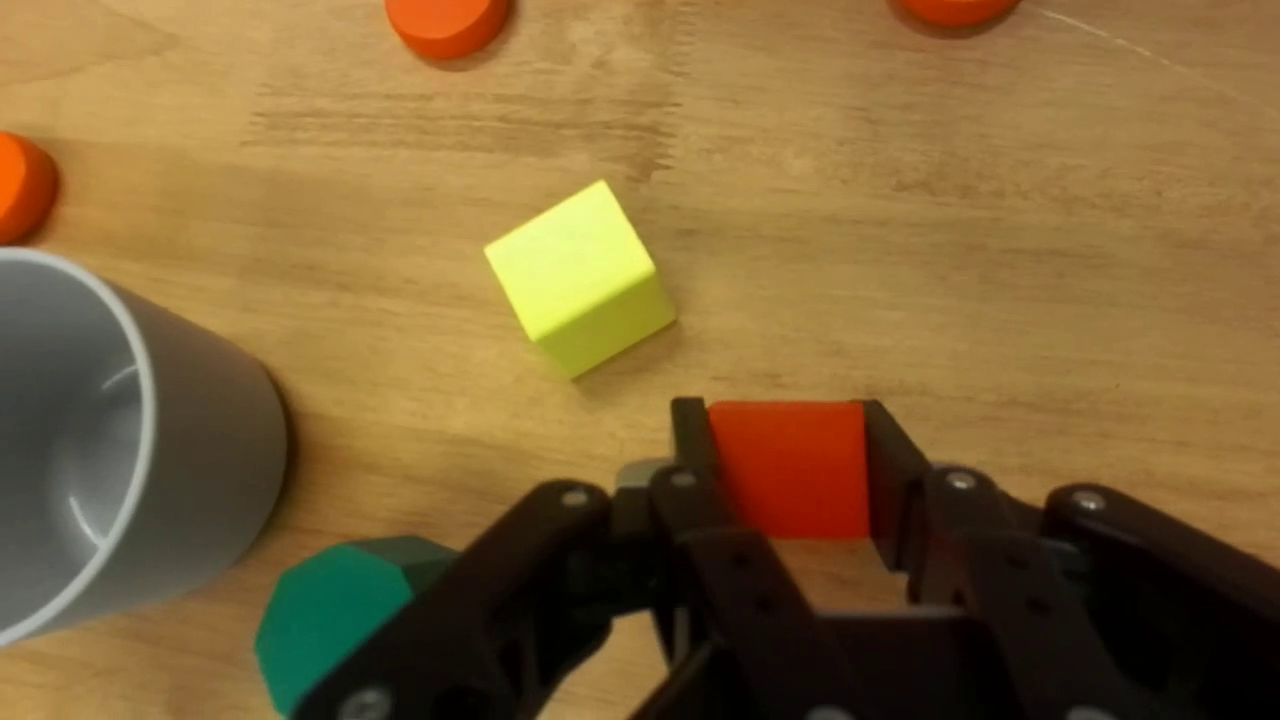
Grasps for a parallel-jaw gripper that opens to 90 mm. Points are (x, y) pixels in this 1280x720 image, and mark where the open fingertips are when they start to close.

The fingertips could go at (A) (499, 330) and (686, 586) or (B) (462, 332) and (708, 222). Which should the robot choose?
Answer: B

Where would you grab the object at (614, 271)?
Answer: [[501, 347], [685, 239]]

